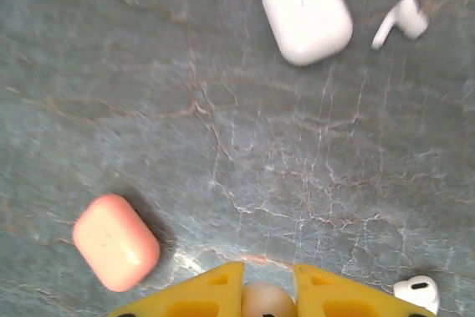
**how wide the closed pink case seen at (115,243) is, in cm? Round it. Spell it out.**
Four centimetres.

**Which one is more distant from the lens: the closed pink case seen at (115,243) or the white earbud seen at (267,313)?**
The closed pink case.

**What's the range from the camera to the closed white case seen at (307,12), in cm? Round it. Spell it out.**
Nineteen centimetres.

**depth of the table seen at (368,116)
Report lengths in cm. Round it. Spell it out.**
Nineteen centimetres.

